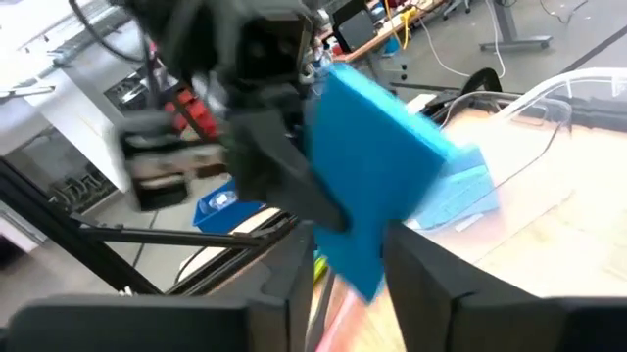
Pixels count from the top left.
Q: What is the depth value of the spot at pixel x=25, y=26?
a: 553.2 centimeters
b: 342.5 centimeters
A: b
Q: Please determine how far apart the spot at pixel x=25, y=26 and the spot at pixel x=83, y=225 are.
a: 207.5 centimeters
b: 46.4 centimeters
c: 438.7 centimeters
d: 98.2 centimeters
A: c
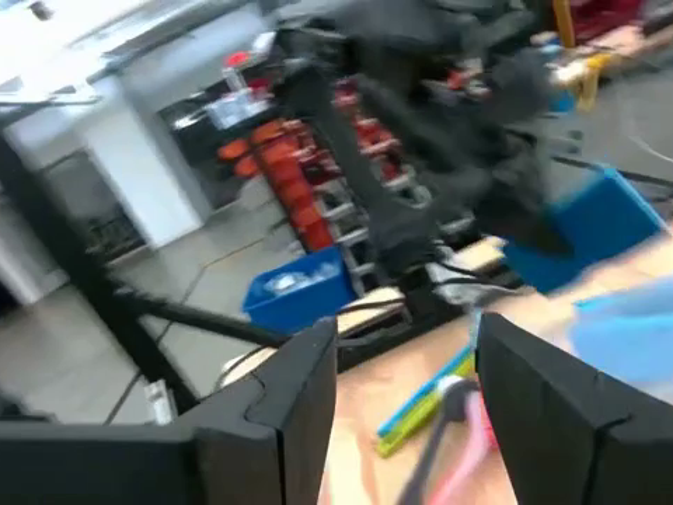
Q: What is the depth value of the spot at pixel x=110, y=212?
a: 164.1 centimeters
b: 511.5 centimeters
c: 289.7 centimeters
A: b
Q: Please determine how far apart the spot at pixel x=175, y=86 and the spot at pixel x=110, y=212 are.
a: 715.3 centimeters
b: 259.6 centimeters
c: 156.4 centimeters
d: 430.9 centimeters
A: c
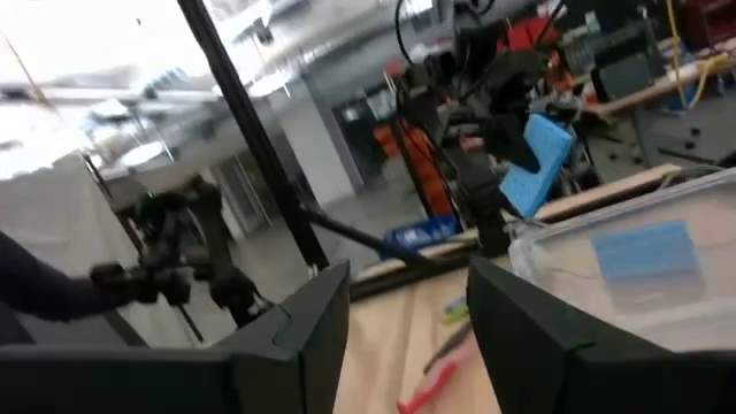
Q: What is the depth value of the spot at pixel x=324, y=151?
a: 226.3 centimeters
b: 493.7 centimeters
c: 1077.2 centimeters
A: b
Q: Please determine how far apart the spot at pixel x=539, y=393 and the spot at pixel x=603, y=290 are.
a: 40.1 centimeters
b: 71.0 centimeters
c: 22.6 centimeters
A: a
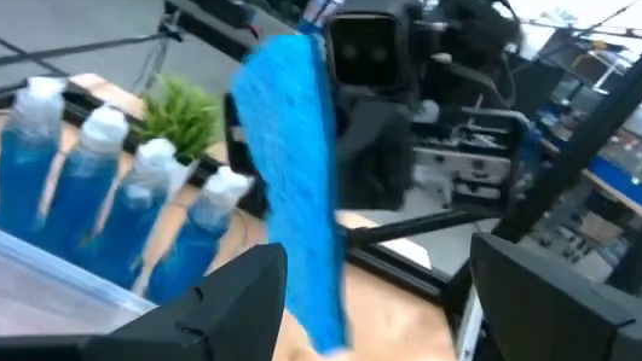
Q: What is the depth value of the spot at pixel x=288, y=115?
a: 22.5 centimeters
b: 4.6 centimeters
c: 13.2 centimeters
d: 7.8 centimeters
A: c
Q: Please determine how far apart the spot at pixel x=180, y=304 and the spot at pixel x=139, y=3 are.
a: 502.2 centimeters
b: 239.1 centimeters
c: 1054.5 centimeters
d: 113.9 centimeters
A: a
